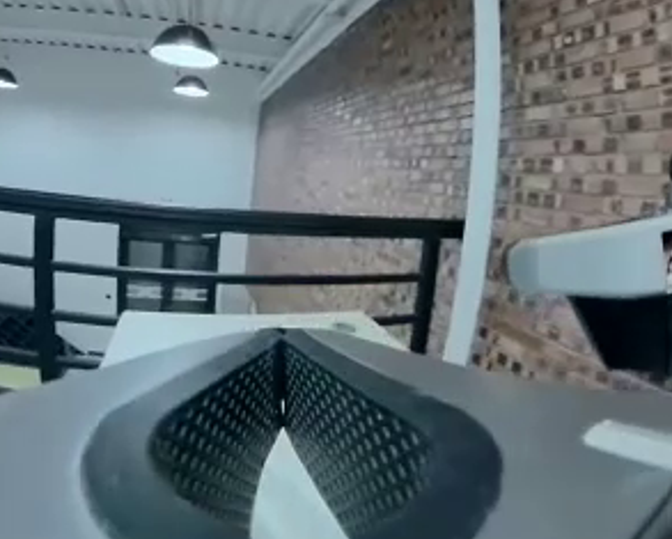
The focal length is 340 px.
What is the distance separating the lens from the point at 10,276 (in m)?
4.350

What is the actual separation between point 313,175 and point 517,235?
2.347 meters

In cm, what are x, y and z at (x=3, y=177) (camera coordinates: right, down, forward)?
(-518.9, -107.9, 388.0)

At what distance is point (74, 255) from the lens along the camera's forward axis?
5163 mm

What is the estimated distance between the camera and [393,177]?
201.6 centimetres

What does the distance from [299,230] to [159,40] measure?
1.863 m

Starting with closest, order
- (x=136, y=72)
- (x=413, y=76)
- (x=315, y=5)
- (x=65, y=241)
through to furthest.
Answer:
(x=413, y=76) → (x=315, y=5) → (x=136, y=72) → (x=65, y=241)

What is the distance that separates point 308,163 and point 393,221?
2.302 meters

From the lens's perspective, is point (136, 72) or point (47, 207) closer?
point (47, 207)

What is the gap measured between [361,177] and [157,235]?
5.483 meters

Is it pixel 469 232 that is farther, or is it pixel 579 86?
pixel 469 232

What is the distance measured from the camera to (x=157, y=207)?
99.3cm

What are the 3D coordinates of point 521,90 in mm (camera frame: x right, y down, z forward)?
(727, -623, 1134)

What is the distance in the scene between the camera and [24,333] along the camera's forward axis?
404.9cm

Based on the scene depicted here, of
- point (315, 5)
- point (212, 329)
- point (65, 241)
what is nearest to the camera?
point (212, 329)

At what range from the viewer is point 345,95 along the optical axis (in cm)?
256.6

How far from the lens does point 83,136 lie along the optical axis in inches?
166.12

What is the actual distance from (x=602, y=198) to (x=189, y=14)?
465.9 cm

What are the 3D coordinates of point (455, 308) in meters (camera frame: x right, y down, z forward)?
(0.443, 0.155, 1.334)

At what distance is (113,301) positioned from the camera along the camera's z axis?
242.33 inches

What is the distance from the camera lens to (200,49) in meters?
1.918

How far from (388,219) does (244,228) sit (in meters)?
0.545
